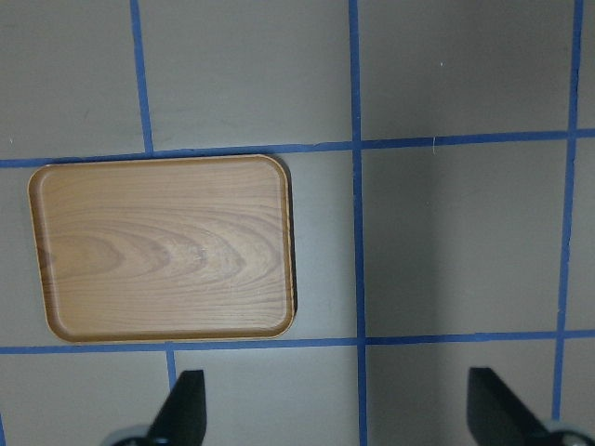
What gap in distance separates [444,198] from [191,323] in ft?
1.127

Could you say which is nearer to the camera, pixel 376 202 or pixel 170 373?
pixel 376 202

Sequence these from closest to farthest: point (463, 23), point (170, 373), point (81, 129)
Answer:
point (463, 23), point (81, 129), point (170, 373)

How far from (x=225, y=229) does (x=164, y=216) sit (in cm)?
7.5

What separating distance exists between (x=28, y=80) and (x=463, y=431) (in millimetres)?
682

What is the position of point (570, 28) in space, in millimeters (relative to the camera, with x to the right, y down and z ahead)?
(293, -212, 466)

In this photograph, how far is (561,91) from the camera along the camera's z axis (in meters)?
0.477

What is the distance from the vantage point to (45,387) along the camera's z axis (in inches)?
22.06

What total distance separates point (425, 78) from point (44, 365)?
590 mm

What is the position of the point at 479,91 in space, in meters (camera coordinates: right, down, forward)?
(0.198, -0.146, 0.480)

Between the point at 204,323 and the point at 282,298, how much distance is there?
0.104m

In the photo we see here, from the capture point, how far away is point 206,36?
0.482 m

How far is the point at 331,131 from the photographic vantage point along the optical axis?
494mm

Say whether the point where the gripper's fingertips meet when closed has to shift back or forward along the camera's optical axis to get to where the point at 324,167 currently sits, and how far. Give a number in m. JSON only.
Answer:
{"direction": "forward", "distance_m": 0.340}

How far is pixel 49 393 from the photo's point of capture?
0.562 m

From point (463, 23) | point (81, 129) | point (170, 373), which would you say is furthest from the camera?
point (170, 373)

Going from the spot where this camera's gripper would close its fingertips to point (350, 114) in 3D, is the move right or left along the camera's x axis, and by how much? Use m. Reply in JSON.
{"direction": "right", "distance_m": 0.043}

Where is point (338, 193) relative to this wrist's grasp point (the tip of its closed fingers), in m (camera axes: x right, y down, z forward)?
(0.032, -0.092, 0.344)

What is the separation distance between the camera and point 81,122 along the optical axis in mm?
503

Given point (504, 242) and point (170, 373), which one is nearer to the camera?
point (504, 242)

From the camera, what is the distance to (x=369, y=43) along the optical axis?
476 millimetres

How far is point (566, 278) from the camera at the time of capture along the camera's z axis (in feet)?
1.676

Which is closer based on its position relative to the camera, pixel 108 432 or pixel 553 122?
pixel 553 122

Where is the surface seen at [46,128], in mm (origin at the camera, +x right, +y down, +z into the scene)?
(-301, -110, 505)

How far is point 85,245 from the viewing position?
0.525 metres

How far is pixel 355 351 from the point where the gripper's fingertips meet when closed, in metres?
0.393

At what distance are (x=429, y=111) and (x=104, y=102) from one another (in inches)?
14.72
